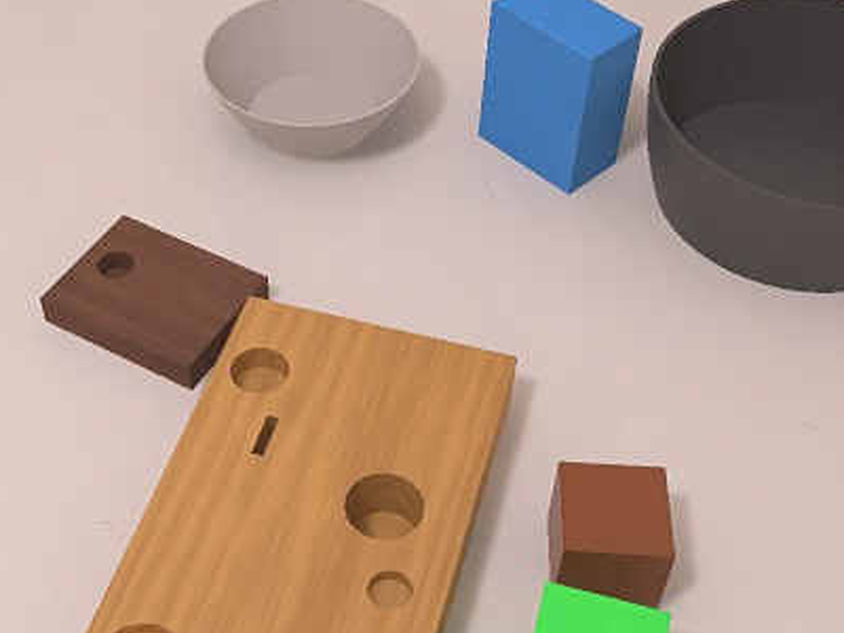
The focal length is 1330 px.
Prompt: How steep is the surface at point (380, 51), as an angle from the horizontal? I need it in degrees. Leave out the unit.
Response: 59

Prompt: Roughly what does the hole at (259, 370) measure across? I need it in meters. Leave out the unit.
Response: 0.022

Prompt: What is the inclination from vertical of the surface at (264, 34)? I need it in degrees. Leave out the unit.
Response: 30

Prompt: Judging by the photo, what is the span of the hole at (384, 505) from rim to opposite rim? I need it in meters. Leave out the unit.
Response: 0.027

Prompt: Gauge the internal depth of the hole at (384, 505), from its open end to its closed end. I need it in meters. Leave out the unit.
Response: 0.023

